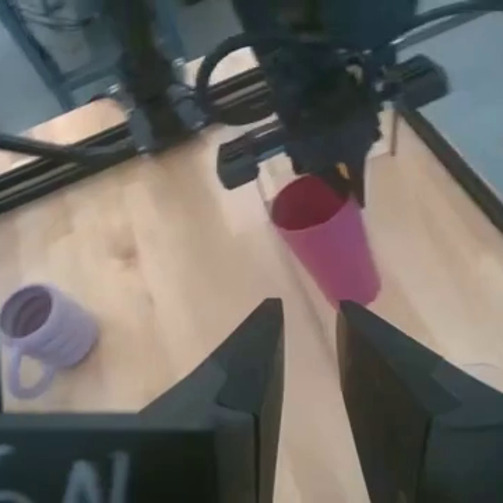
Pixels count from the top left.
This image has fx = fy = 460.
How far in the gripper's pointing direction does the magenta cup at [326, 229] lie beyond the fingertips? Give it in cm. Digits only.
25.9

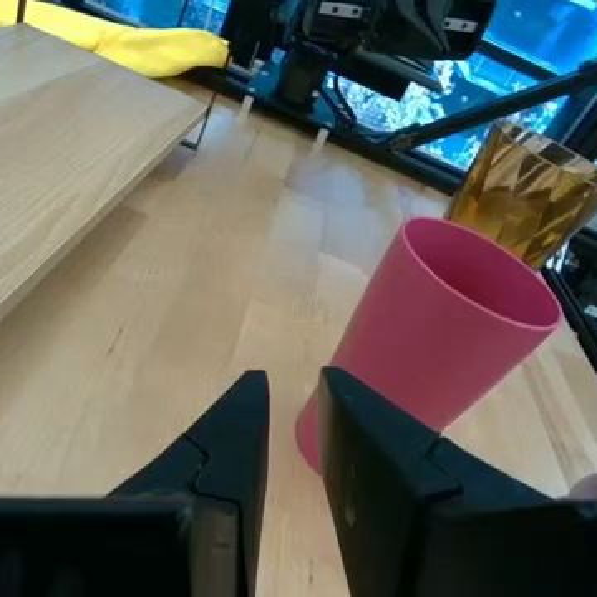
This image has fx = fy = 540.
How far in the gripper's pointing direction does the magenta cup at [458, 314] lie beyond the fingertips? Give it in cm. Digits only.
9.5

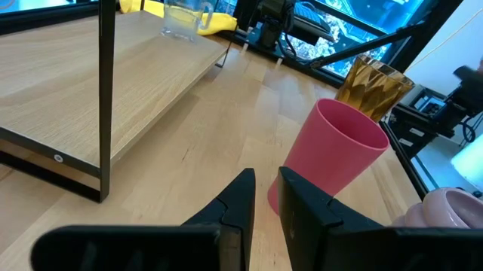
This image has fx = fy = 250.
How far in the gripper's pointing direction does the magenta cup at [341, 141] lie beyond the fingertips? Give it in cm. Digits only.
9.5

